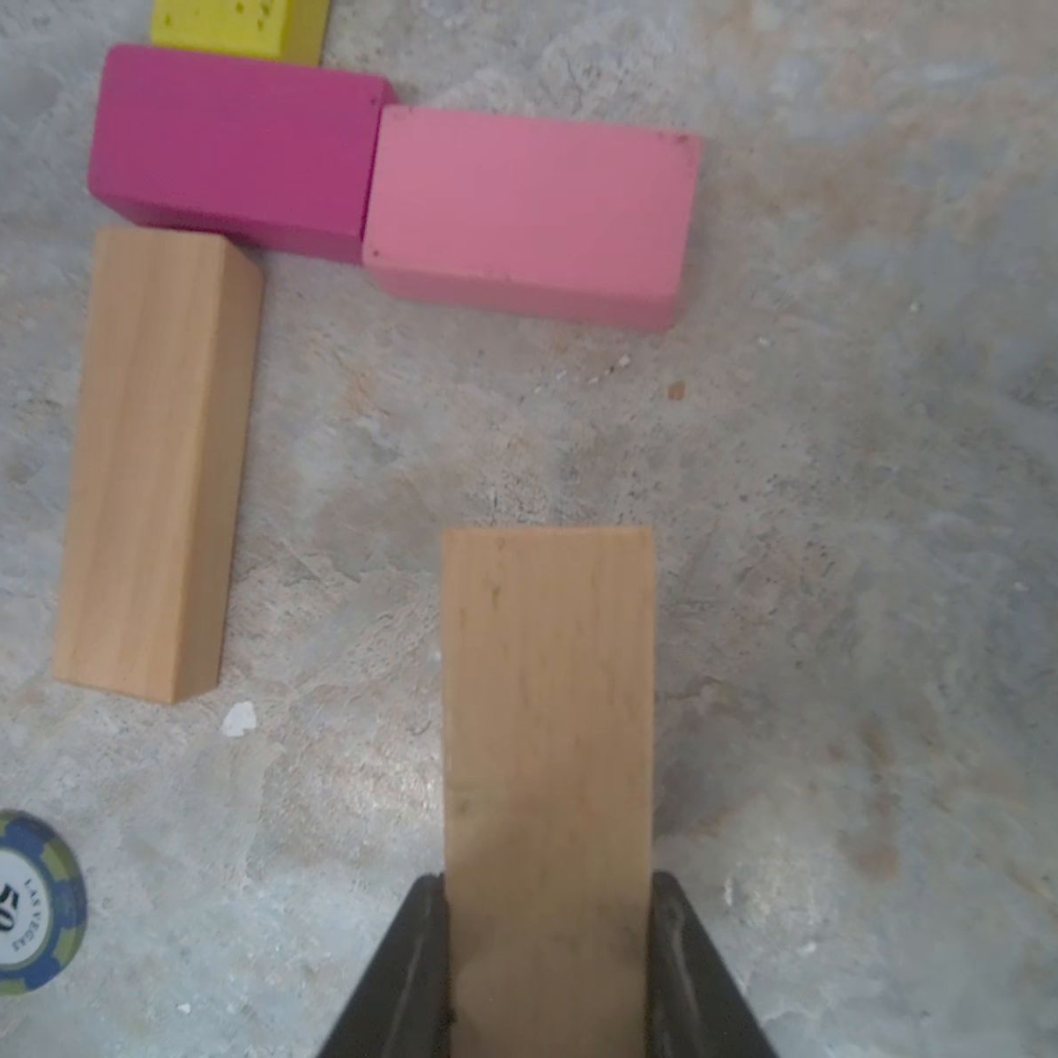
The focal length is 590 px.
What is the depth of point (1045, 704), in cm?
11.5
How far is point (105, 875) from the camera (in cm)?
14.4
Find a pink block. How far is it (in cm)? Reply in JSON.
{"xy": [523, 214], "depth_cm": 11.2}
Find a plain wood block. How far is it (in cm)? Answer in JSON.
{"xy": [175, 288], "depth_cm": 12.3}
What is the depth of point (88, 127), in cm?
14.0
